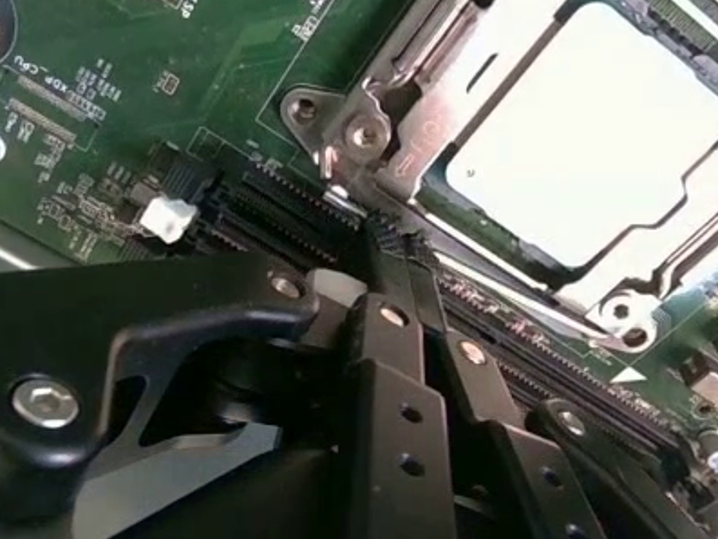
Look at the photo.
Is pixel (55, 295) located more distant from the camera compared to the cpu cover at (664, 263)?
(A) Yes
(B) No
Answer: B
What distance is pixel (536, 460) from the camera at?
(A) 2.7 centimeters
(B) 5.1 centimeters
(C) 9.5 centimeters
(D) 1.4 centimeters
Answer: C
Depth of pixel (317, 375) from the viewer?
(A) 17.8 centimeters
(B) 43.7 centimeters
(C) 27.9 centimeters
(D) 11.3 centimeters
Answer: D
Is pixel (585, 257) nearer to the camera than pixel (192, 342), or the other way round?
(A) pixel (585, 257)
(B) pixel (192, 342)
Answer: B
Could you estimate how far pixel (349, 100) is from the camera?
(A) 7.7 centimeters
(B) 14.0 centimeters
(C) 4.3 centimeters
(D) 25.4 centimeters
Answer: B
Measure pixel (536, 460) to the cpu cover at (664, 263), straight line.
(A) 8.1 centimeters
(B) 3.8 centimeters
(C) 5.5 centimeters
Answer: A
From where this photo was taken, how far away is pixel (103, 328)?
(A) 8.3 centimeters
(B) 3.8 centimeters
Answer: A
